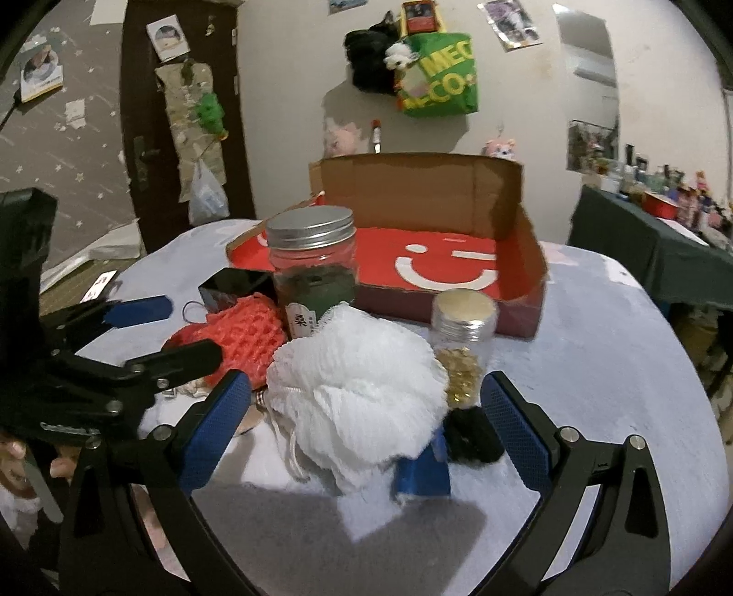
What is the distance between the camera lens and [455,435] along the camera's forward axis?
5.61 inches

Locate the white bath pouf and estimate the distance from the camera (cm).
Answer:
(358, 399), 11.6 cm

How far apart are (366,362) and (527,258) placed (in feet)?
0.824

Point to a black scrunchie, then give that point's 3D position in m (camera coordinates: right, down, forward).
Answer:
[474, 440], at (0.062, 0.082, 0.133)

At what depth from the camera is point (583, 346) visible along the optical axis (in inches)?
8.20

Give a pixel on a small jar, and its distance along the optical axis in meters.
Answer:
(463, 344), 0.154 meters

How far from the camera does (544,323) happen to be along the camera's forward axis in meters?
0.246

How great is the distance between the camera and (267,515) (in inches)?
4.70

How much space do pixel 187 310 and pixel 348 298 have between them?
25.9 centimetres

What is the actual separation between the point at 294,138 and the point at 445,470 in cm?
160.1

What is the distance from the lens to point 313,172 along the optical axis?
479 mm

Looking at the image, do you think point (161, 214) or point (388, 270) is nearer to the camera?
point (388, 270)

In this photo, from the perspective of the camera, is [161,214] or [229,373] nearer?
[229,373]

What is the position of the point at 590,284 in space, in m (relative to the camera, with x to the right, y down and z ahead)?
(0.313, -0.012, 0.299)

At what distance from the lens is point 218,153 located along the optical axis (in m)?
1.252

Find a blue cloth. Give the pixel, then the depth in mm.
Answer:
[422,472], 128 mm

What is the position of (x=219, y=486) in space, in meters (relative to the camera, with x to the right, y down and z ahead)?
(-0.093, 0.125, 0.133)

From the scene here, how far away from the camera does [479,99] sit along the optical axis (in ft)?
3.127

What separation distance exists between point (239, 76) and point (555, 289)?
1.880 meters

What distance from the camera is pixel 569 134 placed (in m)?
0.862
